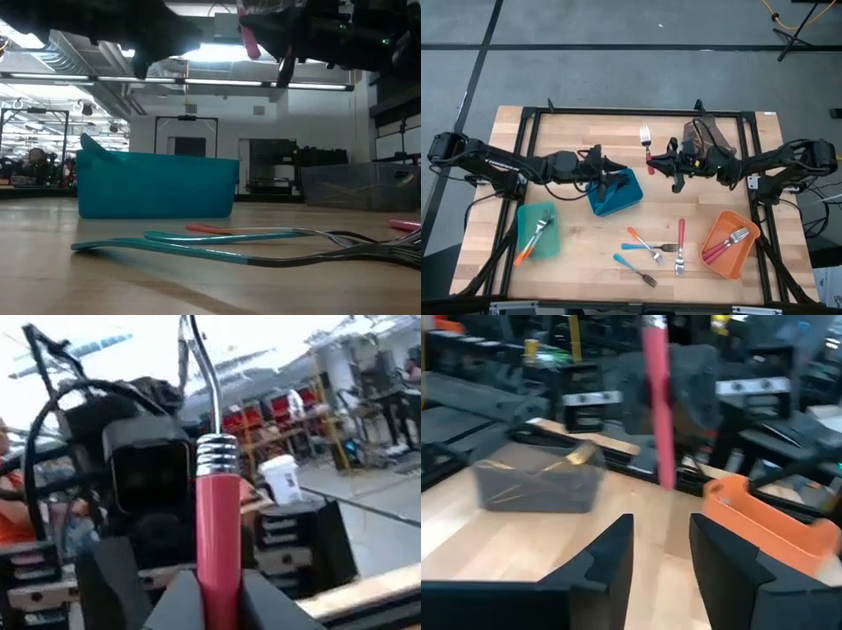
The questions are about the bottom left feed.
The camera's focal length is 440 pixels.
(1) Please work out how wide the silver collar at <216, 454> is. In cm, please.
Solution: 1.0 centimetres.
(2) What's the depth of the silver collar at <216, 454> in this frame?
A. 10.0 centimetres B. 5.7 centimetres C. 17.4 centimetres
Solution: A. 10.0 centimetres
